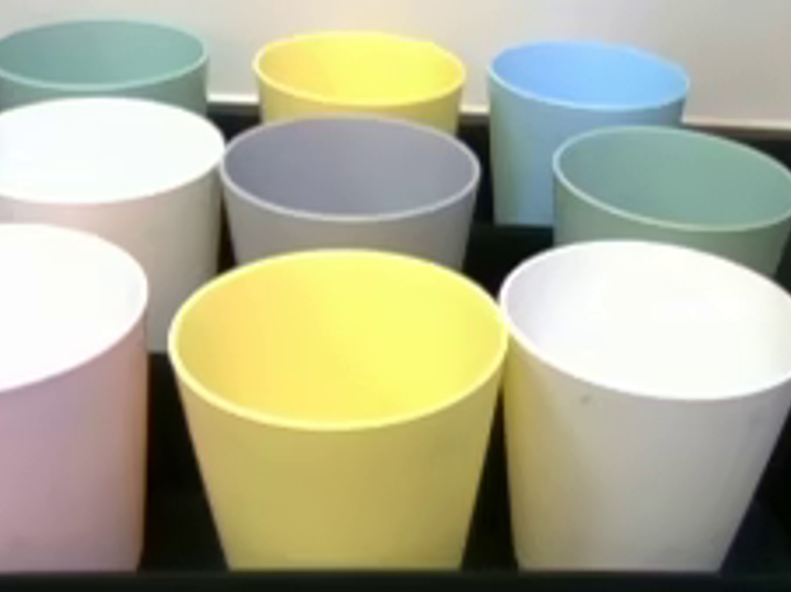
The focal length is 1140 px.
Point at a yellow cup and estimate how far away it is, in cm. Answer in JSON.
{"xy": [341, 345], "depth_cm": 30.4}
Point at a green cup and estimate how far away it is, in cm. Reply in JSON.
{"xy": [659, 183], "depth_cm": 40.2}
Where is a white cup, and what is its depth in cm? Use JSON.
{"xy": [666, 341], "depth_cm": 32.3}
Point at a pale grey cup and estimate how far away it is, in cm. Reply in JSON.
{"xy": [341, 180], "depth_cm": 38.5}
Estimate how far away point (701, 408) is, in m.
0.255
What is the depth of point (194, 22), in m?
0.487
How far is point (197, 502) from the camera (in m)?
0.340
